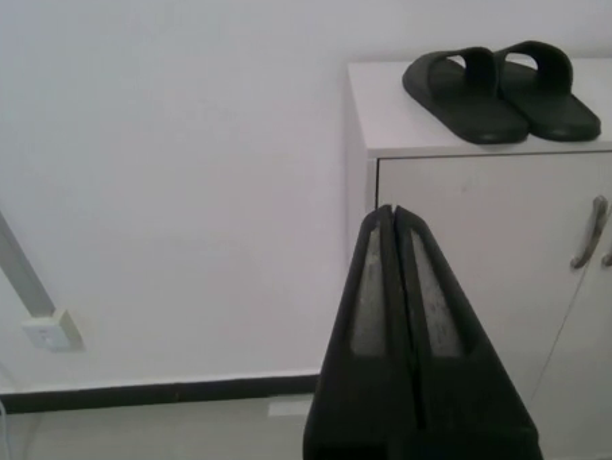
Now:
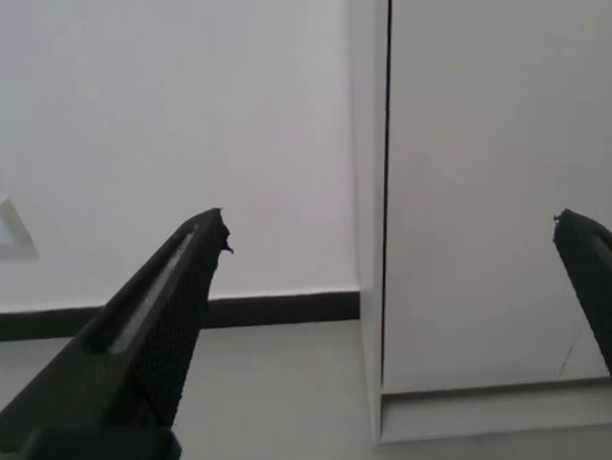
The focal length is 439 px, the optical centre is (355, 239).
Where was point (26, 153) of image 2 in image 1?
[85, 283]
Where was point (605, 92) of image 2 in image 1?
[523, 321]
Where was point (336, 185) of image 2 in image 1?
[332, 303]
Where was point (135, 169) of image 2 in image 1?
[172, 293]
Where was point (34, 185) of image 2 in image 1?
[89, 304]
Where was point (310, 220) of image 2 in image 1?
[311, 325]
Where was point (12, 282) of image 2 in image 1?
[63, 368]
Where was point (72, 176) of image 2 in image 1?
[120, 298]
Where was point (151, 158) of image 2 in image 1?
[185, 286]
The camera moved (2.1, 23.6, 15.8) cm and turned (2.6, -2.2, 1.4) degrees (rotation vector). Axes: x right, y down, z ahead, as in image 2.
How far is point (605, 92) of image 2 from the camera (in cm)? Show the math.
Same point in image 1: (523, 321)
Lens distortion: small
Without the rotation = (523, 321) rotated by (-2.6, 2.2, -1.4) degrees = (547, 339)
Disparity in y = 339 - 92 = 247 px
Pixels from centre = 339 - 239 = 100 px
Depth = (focal length * move down - pixels from centre * move ahead) / disparity = (439 * 23.6 - 100 * 15.8) / 247 = (10360.4 - 1580) / 247 = 8780.4 / 247 = 35.5 cm
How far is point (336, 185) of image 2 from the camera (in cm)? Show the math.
Same point in image 1: (332, 303)
Lens distortion: small
Without the rotation = (332, 303) rotated by (-2.6, 2.2, -1.4) degrees = (351, 324)
Disparity in y = 324 - 185 = 139 px
Pixels from centre = 324 - 239 = 85 px
Depth = (focal length * move down - pixels from centre * move ahead) / disparity = (439 * 23.6 - 85 * 15.8) / 139 = (10360.4 - 1343) / 139 = 9017.4 / 139 = 64.9 cm
